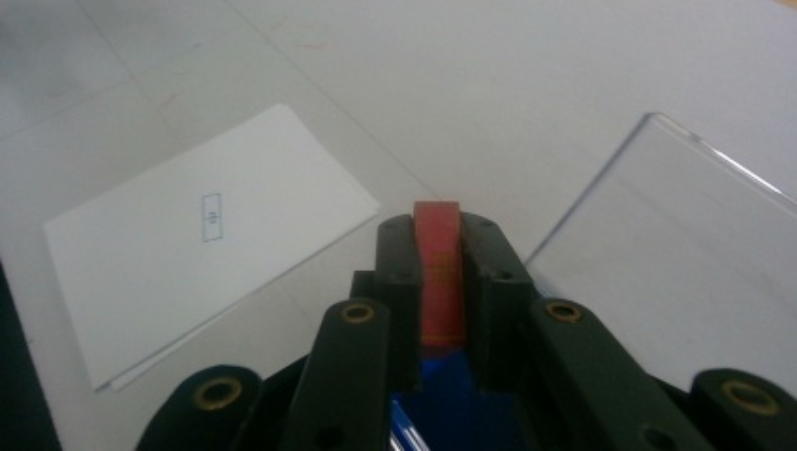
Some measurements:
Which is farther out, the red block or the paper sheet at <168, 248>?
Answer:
paper sheet
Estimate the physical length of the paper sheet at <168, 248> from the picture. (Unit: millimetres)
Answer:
152
